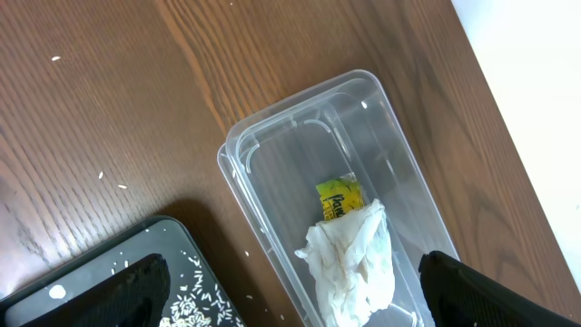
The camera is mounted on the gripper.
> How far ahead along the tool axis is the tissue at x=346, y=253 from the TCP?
0.156 metres.
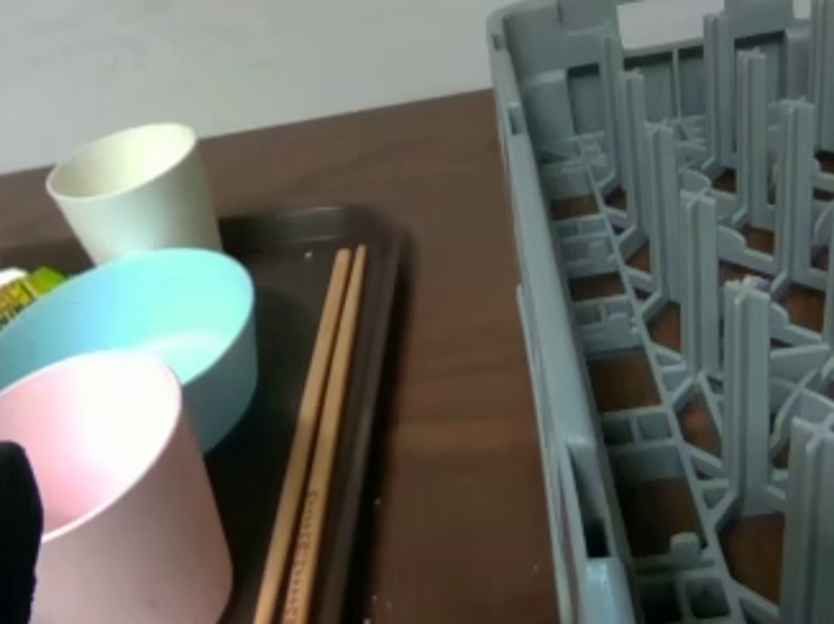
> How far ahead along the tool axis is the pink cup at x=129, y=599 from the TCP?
0.091 metres.
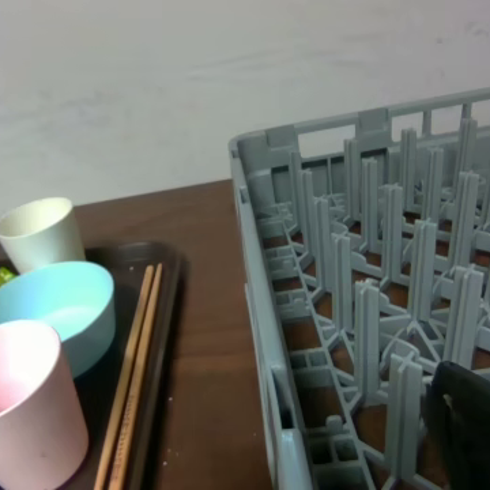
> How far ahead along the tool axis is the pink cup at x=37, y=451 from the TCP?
0.090 metres.
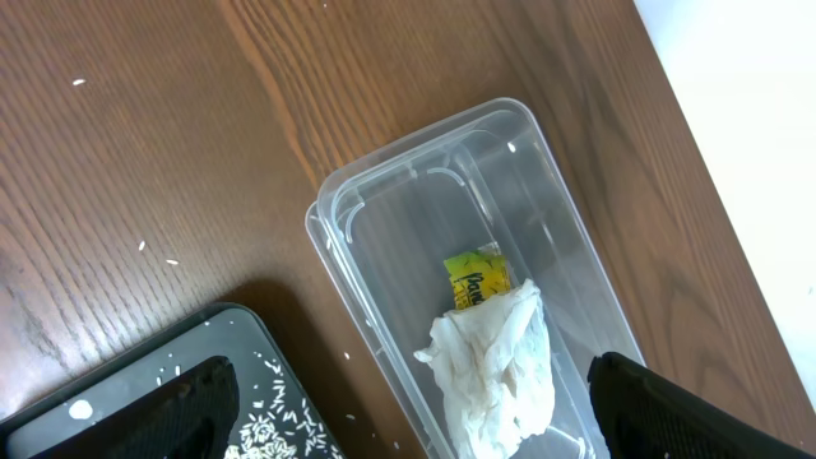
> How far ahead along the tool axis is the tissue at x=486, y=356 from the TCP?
0.156 metres.
